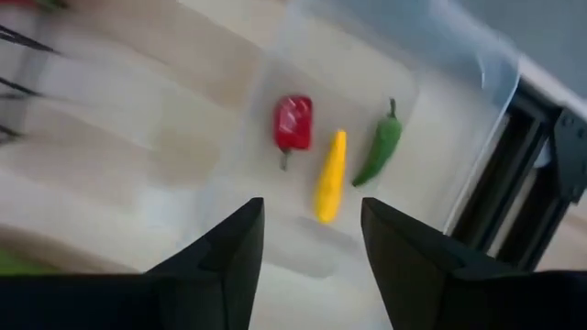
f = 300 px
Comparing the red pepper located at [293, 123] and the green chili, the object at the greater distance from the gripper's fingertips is the green chili.
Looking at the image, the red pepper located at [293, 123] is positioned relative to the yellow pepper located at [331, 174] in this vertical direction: up.
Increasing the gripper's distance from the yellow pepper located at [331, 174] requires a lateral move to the left.
